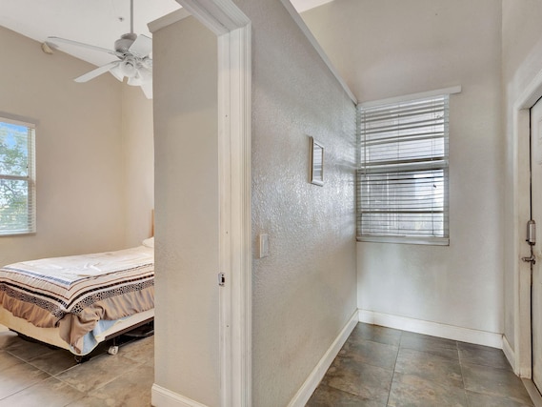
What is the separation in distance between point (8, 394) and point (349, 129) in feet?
11.2

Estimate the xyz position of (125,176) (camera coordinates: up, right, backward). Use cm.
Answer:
(48, -259, -517)

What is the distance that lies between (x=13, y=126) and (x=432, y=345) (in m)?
5.45

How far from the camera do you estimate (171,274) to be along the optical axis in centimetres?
172

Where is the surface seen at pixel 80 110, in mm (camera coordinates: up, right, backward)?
(1455, -2969, -4497)

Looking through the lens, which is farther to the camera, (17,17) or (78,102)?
(78,102)

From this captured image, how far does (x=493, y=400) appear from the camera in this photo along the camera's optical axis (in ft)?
6.48

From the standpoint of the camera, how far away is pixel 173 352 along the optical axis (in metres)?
1.71

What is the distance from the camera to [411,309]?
304 centimetres

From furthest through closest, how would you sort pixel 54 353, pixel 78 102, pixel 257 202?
pixel 78 102 → pixel 54 353 → pixel 257 202

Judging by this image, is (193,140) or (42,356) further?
(42,356)

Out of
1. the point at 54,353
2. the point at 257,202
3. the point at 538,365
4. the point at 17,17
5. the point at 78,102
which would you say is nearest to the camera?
the point at 257,202

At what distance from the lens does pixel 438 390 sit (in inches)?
81.7

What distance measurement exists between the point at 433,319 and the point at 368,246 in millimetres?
905

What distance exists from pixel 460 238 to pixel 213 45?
8.90ft

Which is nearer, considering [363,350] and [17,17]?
[363,350]

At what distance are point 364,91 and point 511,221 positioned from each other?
5.92 feet

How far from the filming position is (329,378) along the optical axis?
7.12 feet

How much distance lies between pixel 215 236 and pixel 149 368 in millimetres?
1490

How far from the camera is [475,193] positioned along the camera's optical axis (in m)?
2.80

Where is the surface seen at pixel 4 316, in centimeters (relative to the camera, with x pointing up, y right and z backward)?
(-105, -247, -265)

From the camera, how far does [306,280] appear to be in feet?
6.44

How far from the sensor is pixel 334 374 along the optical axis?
2235 mm
